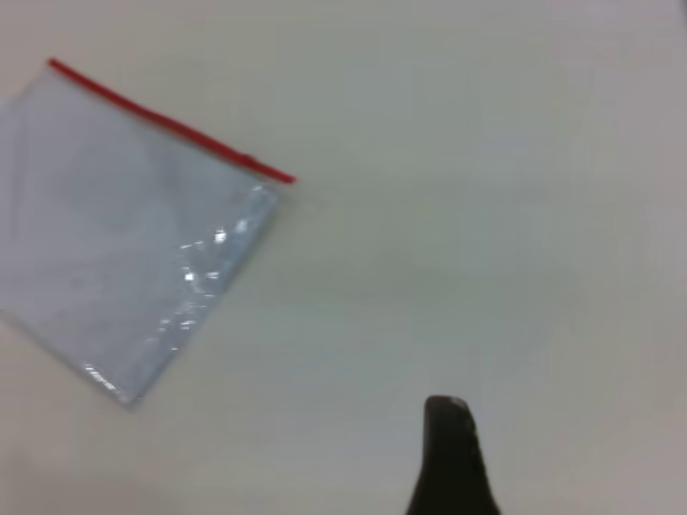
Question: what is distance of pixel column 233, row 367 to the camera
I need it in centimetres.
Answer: 52.1 cm.

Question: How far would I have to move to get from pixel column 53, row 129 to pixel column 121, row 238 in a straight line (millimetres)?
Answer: 154 mm.

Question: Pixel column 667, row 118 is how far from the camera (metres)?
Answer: 0.592 m.

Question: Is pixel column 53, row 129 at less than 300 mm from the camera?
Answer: No.

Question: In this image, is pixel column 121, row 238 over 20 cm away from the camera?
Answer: Yes.

